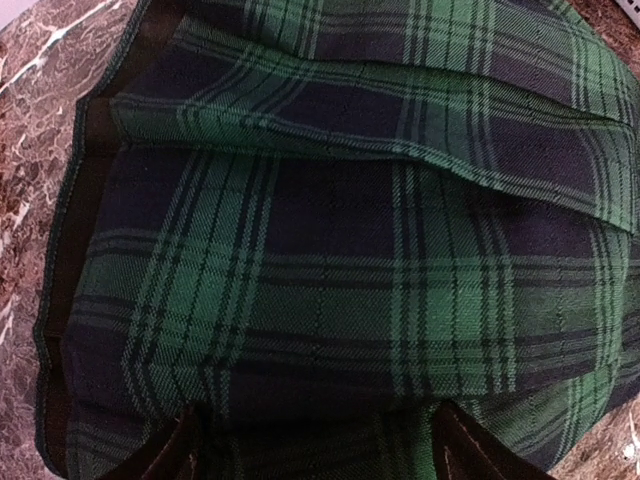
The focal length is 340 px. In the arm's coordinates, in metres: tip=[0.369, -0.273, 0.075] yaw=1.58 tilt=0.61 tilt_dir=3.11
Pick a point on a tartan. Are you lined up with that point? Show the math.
Tartan: at (367, 219)
Spot straight below the gripper: (319, 420)
Gap right in the picture ≈ 0.018 m
Gap up in the picture ≈ 0.065 m
Picture right, in the arm's axes = (cos(yaw), sin(yaw)) = (cos(1.58), sin(1.58)) = (-0.009, 1.000)
Picture up, in the arm's axes = (-sin(yaw), cos(yaw)) = (-1.000, -0.009)
Move = gap right × picture right + gap up × picture up = 0.018 × (-0.009, 1.000) + 0.065 × (-1.000, -0.009) = (-0.065, 0.017) m
New position = tip + move = (0.369, -0.273) + (-0.065, 0.017) = (0.304, -0.256) m
Length of the move = √((-0.065)² + 0.017²) = 0.067 m
Lined up (within 0.02 m)? 0.067 ≥ 0.02, so no
